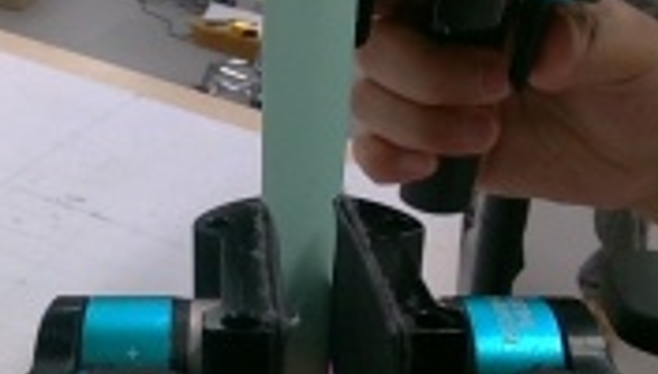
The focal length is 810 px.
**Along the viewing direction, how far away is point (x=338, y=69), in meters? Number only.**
0.10

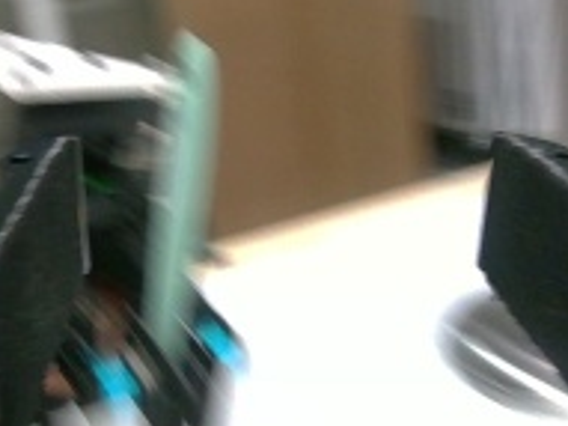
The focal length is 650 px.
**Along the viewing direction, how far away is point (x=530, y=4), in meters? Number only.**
2.05

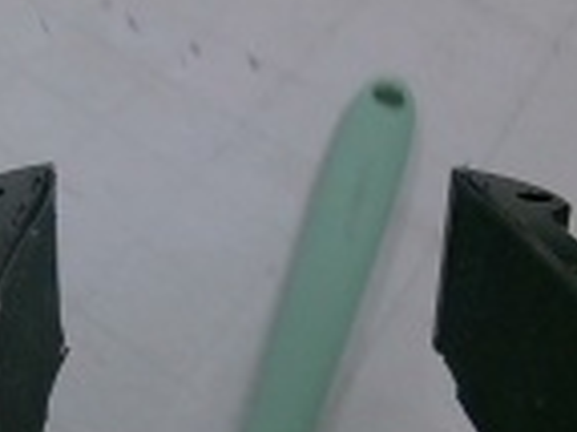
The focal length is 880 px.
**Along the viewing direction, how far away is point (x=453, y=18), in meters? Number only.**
0.23

